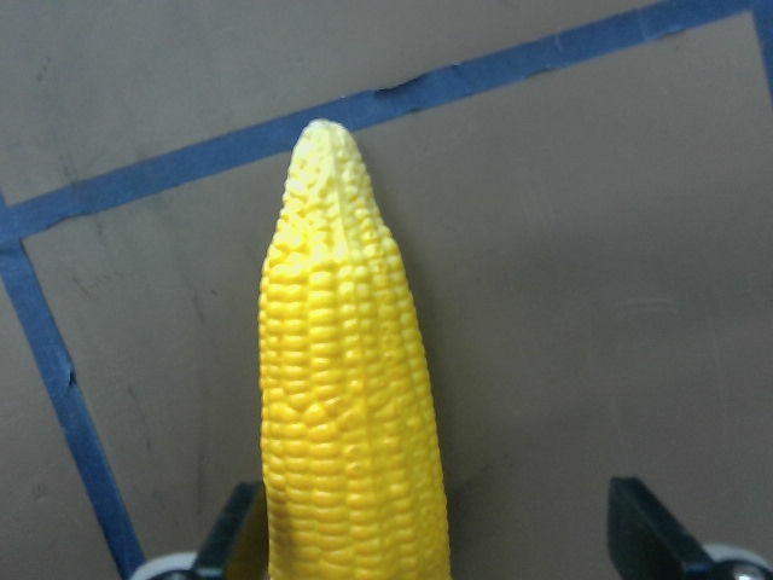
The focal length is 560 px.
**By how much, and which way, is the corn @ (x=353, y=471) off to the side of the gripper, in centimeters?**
2.1 cm left to line up with the corn @ (x=353, y=471).

